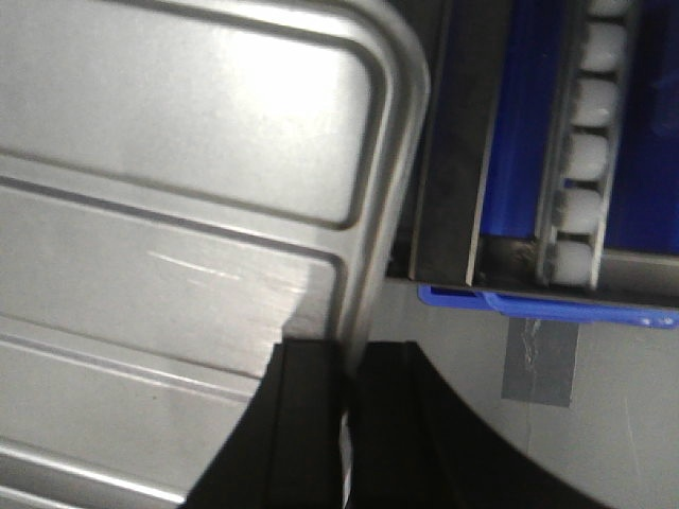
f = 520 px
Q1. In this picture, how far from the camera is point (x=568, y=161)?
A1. 0.338 meters.

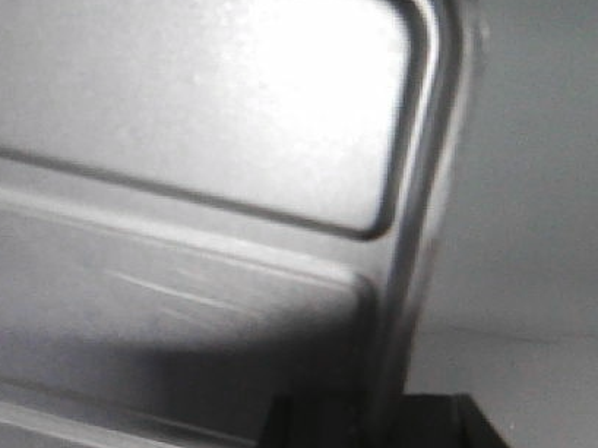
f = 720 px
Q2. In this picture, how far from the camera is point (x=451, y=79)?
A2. 0.103 meters.

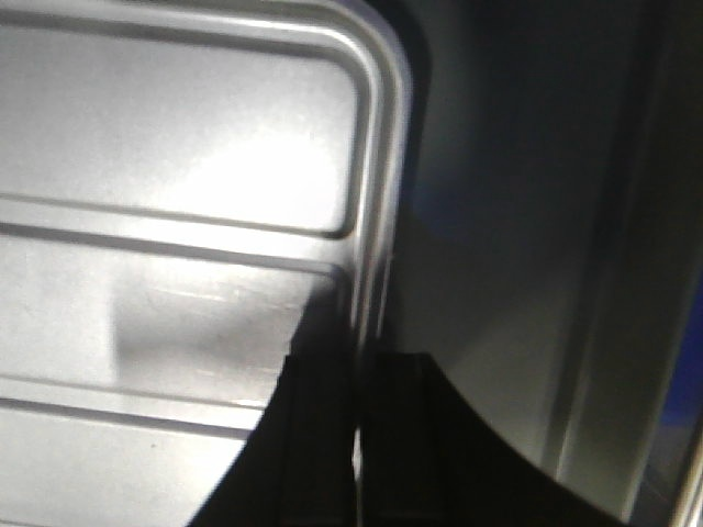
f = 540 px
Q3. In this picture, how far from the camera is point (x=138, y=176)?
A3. 0.111 meters.

